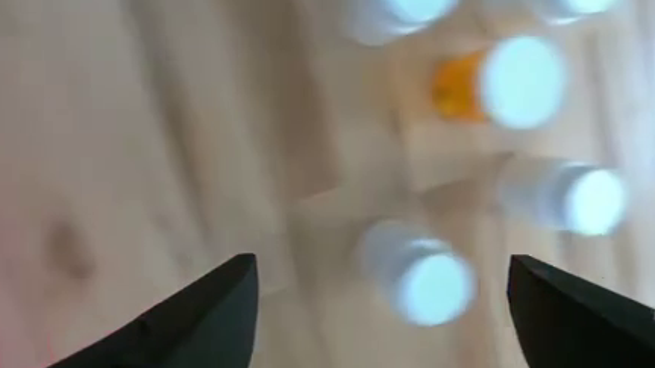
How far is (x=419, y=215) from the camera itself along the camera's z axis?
1.002 ft

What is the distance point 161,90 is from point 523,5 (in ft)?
0.641

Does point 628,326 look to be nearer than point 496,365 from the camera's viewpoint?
Yes

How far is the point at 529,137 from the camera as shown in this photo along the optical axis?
317mm

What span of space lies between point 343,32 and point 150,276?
17.2 cm

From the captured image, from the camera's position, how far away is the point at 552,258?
1.103 feet

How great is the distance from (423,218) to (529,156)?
84 mm

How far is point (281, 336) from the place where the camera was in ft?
0.965

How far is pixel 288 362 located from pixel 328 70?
175 millimetres

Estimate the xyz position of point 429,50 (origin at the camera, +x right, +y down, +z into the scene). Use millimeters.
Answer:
(61, -79, 291)

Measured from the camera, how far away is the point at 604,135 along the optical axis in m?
0.332

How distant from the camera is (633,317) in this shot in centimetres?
7.3

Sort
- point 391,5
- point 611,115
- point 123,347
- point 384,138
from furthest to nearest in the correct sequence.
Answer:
point 611,115 > point 384,138 > point 391,5 > point 123,347

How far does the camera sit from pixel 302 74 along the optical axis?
0.274 meters

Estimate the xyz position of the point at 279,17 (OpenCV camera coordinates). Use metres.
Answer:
(-0.025, -0.090, 0.267)

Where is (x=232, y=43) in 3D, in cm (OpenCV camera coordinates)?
(-5.0, -7.5, 26.3)

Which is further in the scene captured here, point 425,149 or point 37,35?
point 425,149

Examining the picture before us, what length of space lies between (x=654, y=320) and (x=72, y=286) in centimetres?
26.5

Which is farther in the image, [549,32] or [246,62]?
[549,32]

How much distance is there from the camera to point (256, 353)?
29.1 cm

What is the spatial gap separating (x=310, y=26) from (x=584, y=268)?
25.4cm

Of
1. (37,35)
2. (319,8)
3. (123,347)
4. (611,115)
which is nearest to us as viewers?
(123,347)

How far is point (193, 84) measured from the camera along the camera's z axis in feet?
0.856
